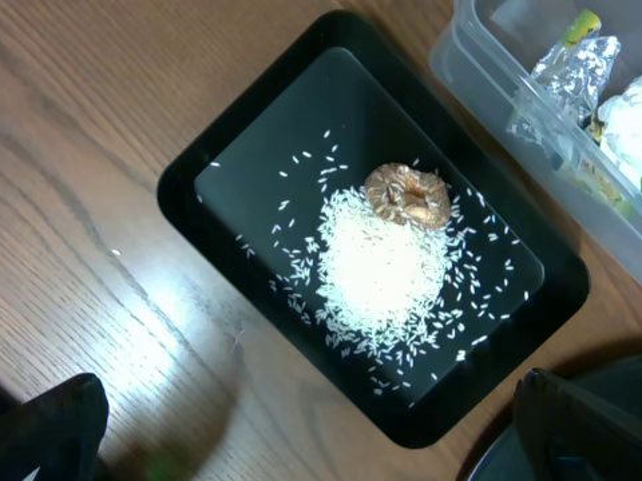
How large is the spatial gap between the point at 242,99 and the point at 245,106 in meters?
0.010

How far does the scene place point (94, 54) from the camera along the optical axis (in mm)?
313

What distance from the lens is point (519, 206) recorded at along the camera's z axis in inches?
12.84

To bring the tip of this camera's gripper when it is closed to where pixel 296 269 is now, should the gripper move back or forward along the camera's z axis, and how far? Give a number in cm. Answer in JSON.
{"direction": "forward", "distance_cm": 23.8}

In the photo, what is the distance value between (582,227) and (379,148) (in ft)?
0.574

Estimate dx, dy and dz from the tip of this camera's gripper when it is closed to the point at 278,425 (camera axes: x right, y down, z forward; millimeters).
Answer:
(-31, 115, 253)

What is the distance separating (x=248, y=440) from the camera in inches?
13.71

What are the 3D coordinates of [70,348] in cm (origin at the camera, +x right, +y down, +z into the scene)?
(-19.6, 8.4, 33.3)

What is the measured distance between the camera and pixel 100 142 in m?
0.319

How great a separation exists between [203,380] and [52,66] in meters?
0.262

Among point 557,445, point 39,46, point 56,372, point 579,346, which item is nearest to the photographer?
point 557,445

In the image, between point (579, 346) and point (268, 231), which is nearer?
point (268, 231)

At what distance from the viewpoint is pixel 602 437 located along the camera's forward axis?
70mm

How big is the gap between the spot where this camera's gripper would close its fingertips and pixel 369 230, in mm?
240

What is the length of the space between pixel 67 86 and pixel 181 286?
170mm

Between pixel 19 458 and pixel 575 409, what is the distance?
0.304 feet

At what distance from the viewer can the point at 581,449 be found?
2.98 inches

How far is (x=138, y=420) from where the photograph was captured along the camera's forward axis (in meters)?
0.342

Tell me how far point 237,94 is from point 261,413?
249 mm

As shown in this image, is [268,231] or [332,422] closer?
[268,231]

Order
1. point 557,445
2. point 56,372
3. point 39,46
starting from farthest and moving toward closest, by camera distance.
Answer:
1. point 56,372
2. point 39,46
3. point 557,445

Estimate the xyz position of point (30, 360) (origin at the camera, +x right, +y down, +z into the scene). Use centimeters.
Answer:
(-22.8, 9.4, 33.2)

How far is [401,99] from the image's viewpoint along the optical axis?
0.321m

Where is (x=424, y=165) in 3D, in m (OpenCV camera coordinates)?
(0.078, -0.057, 0.331)

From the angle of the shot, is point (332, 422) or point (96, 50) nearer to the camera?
point (96, 50)

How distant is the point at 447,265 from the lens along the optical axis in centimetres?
33.9

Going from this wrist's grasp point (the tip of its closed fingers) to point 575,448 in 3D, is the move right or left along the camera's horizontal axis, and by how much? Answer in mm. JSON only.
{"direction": "right", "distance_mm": 48}
